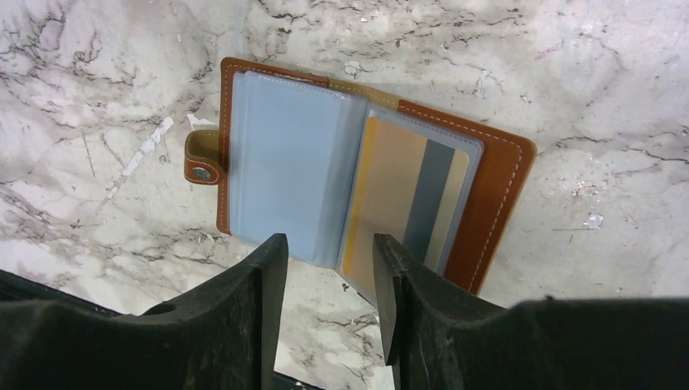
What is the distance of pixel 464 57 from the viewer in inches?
5.93

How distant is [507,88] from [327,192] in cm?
9.5

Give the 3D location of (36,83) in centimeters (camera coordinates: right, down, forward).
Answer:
(-20.8, -7.6, 23.3)

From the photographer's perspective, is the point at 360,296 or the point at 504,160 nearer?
the point at 504,160

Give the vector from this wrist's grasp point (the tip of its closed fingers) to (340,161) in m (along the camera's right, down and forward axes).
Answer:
(0.003, -0.036, 0.022)

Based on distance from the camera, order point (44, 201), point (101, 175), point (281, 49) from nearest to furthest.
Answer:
point (281, 49)
point (101, 175)
point (44, 201)

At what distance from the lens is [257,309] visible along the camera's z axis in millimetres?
97

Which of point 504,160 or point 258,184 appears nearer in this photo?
point 504,160

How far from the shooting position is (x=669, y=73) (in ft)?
0.431

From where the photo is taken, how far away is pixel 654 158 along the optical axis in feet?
0.465

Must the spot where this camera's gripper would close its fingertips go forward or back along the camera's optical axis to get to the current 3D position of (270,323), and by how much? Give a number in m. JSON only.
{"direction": "back", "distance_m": 0.035}

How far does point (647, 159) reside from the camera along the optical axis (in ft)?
0.468

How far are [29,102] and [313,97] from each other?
0.219 meters

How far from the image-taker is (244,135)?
18.0cm

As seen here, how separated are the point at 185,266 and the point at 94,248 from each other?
8.8cm

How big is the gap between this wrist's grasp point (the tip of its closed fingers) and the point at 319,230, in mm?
41

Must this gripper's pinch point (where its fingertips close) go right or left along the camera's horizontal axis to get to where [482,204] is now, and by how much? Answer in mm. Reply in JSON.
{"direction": "right", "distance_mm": 55}

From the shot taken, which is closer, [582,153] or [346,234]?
[582,153]

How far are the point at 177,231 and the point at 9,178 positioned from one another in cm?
16.2

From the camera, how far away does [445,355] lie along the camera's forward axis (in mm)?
54

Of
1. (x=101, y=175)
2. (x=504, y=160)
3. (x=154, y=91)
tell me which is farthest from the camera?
(x=101, y=175)

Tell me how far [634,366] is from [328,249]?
0.167m

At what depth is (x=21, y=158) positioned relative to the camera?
0.264 metres

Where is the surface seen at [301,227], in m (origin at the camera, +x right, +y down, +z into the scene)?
(-0.025, 0.017, 0.192)

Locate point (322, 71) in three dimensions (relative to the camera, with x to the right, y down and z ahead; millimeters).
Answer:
(-12, -62, 172)

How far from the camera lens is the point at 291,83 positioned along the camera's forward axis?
165 mm

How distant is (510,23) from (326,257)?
140mm
